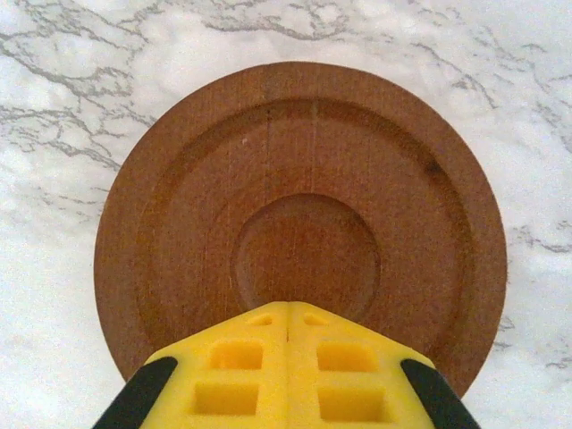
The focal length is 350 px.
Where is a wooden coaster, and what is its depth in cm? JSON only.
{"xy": [307, 182], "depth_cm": 9.3}
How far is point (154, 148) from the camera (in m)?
0.089
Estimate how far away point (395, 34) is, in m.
0.103
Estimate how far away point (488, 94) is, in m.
0.104
